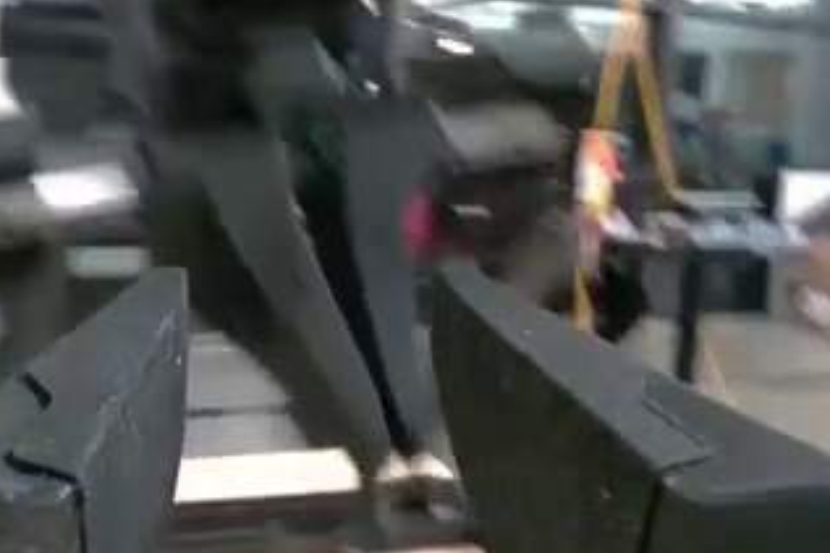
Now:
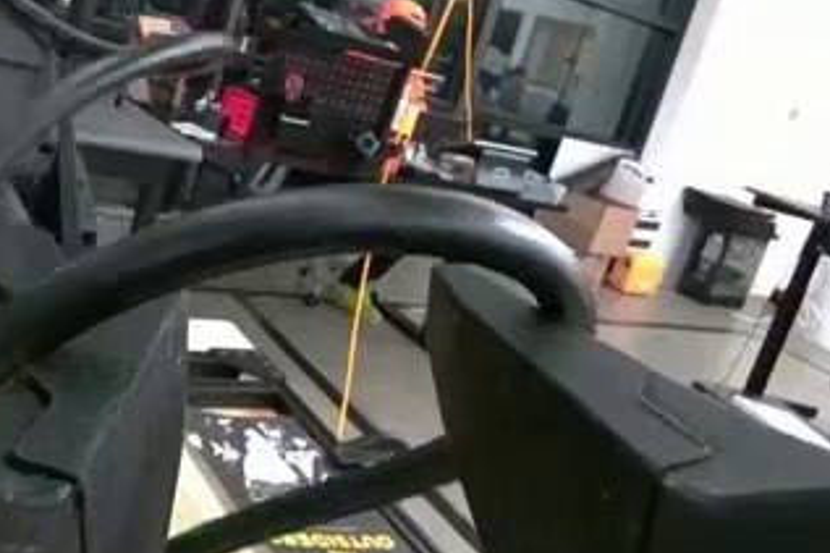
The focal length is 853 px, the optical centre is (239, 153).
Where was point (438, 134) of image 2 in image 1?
[637, 198]
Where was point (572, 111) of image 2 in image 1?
[791, 144]
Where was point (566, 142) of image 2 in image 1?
[791, 178]
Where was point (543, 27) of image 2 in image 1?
[736, 62]
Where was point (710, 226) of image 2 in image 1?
out of view
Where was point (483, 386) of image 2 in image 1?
on the gripper
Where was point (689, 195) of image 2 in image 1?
out of view
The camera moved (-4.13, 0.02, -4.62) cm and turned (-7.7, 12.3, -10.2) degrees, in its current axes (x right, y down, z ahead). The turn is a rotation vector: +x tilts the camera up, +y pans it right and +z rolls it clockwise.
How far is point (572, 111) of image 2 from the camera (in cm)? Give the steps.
Same point in image 1: (791, 144)
Lens distortion: small
Corrected for the turn = (791, 144) rotated by (7.7, -12.3, 10.2) degrees = (565, 109)
Disparity in x = 565 - 572 = -7 px, too small to triangulate
Depth by eye ≈ 507.0 cm
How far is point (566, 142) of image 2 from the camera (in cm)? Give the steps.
Same point in image 1: (791, 178)
Lens distortion: small
Corrected for the turn = (791, 178) rotated by (7.7, -12.3, 10.2) degrees = (558, 139)
Disparity in x = 558 - 566 = -8 px, too small to triangulate
Depth by eye ≈ 508.3 cm
